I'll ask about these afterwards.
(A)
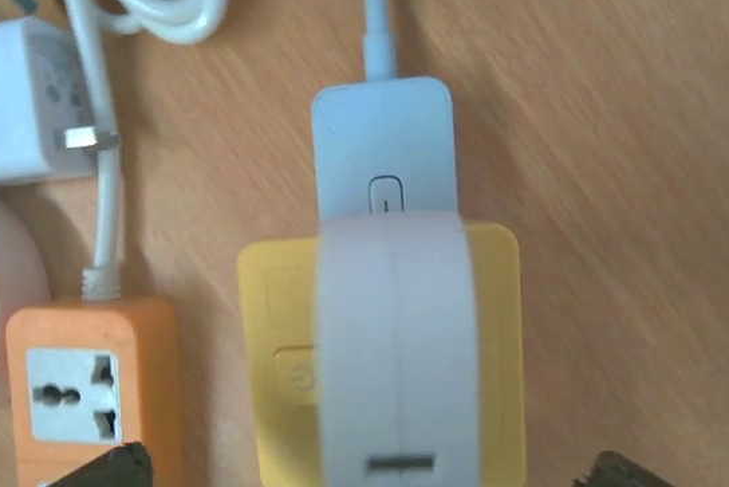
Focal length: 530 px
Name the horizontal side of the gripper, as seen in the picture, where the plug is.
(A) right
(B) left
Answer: (B)
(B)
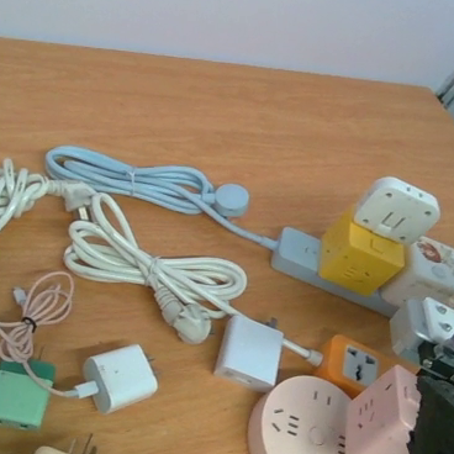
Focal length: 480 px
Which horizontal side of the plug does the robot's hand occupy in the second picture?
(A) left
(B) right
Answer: (B)
